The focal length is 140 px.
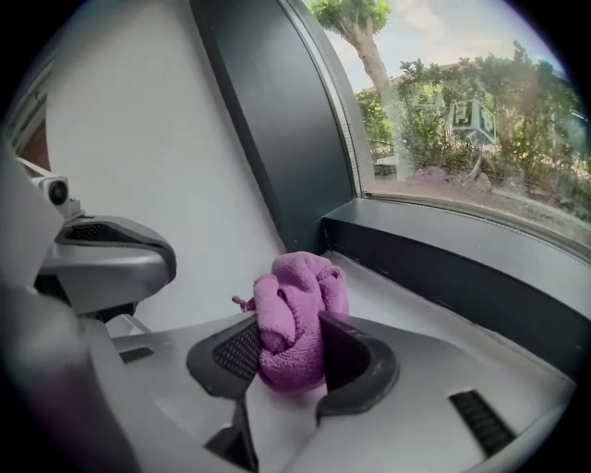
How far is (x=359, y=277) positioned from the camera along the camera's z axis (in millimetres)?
134

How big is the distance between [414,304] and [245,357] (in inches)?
5.14

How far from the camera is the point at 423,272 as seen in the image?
80 millimetres

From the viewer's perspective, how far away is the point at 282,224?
15.2 cm

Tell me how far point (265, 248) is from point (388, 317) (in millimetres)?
157

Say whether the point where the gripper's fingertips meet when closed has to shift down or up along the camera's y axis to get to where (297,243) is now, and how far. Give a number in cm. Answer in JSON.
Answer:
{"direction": "up", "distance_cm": 5.0}

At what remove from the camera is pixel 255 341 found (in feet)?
0.245

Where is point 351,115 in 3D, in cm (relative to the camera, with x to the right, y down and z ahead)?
(7.0, -15.6, 13.2)

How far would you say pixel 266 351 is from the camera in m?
0.076

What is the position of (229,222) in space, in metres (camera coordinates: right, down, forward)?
(-0.078, -0.022, 0.154)

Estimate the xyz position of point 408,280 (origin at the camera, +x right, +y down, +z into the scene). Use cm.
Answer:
(9.4, 3.3, 9.4)

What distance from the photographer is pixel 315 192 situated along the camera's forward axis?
150 mm

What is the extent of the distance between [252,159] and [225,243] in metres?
0.101

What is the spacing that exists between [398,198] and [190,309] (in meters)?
0.308

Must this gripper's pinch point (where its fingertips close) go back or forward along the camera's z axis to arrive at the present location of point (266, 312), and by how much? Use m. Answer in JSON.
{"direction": "back", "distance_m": 0.027}

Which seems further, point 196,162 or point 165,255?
point 196,162

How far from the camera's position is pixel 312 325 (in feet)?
0.272

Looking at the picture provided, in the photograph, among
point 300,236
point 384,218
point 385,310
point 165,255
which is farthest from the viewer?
point 300,236

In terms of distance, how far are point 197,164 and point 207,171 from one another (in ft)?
0.044

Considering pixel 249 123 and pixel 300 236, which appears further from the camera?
pixel 300 236

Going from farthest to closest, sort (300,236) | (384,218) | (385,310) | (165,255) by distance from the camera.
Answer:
(300,236) > (384,218) > (385,310) > (165,255)

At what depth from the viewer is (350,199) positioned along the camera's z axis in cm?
17.6

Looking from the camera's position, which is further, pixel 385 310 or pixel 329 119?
pixel 329 119

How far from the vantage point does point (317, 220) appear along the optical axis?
0.161 meters

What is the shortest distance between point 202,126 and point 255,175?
84 mm

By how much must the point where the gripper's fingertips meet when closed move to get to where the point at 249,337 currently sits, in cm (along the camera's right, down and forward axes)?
(-2.0, 0.4, -3.7)

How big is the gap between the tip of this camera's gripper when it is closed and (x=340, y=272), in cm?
5.1
